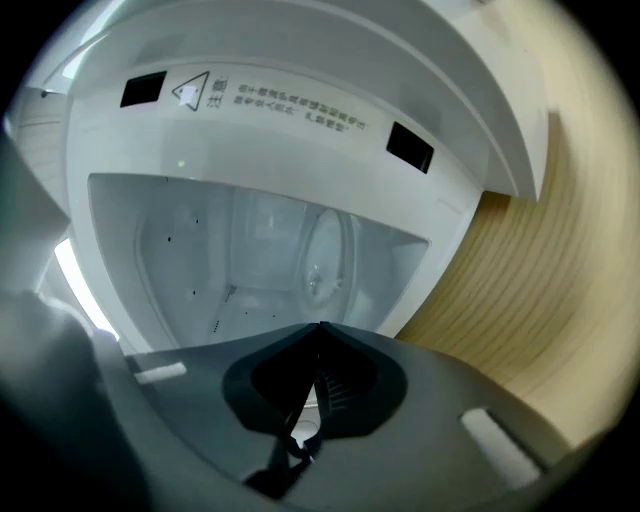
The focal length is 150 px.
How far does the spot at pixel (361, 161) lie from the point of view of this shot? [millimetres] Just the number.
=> 42
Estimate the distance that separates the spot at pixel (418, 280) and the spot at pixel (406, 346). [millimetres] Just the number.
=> 38
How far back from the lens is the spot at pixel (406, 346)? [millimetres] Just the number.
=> 69
